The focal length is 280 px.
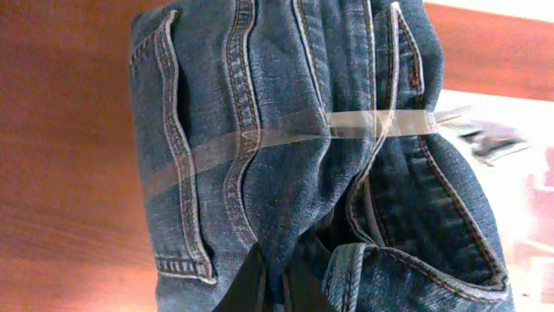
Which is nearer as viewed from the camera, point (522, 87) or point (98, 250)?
point (98, 250)

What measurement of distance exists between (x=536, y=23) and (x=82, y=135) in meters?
0.691

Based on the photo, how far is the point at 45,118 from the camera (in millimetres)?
367

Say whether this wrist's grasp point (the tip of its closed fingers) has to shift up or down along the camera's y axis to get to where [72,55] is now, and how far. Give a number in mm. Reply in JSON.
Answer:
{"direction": "up", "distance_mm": 169}

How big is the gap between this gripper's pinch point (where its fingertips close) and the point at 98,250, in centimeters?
36.7

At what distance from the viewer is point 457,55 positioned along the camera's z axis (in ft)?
1.388

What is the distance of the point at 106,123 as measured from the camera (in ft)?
1.226

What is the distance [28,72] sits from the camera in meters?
0.369

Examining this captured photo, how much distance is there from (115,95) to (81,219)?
169mm

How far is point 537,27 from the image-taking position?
1.434 ft

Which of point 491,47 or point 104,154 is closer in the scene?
point 104,154

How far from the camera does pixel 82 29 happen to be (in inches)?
14.85

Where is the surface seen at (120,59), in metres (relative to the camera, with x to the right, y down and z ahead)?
(-0.213, -0.132, 0.378)

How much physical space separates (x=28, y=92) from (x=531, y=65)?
73.0cm

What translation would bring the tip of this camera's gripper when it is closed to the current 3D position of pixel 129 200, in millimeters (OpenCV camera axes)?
(-196, 24, 275)

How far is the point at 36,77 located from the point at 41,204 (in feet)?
0.549

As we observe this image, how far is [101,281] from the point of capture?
36.2 cm

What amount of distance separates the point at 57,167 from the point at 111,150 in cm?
7.1

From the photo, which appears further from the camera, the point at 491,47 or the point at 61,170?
the point at 491,47

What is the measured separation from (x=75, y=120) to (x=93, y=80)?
0.060 meters

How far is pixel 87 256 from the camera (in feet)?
1.190

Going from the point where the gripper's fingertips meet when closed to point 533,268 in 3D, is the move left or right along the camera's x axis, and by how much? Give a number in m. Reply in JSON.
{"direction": "right", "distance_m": 0.380}

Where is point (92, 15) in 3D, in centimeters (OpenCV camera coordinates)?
(-25.4, -19.3, 37.9)

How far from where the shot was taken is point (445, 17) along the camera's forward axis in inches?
16.69

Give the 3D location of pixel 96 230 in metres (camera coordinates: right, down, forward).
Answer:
(-0.238, 0.097, 0.365)
